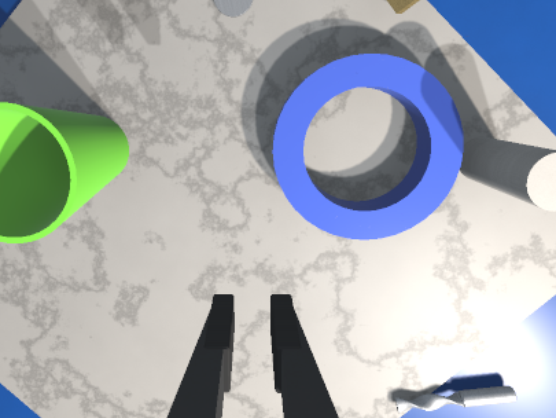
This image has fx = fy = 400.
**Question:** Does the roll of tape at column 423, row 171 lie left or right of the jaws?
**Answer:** To reach the roll of tape at column 423, row 171, the hand has to go right.

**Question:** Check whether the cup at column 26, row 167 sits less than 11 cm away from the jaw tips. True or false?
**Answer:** False.

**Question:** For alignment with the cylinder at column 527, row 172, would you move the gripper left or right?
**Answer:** In the photo, the cylinder at column 527, row 172 is found to the right of the gripper.

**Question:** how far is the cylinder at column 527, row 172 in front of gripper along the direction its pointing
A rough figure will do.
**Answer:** The forward offset of the cylinder at column 527, row 172 from the gripper's fingertips along the gripper's pointing direction is 0.06 m.

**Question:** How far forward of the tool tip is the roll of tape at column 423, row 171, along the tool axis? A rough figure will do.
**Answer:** To be level with the roll of tape at column 423, row 171, the gripper must still advance 0.12 m.

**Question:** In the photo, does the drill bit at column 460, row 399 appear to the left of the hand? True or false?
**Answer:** False.

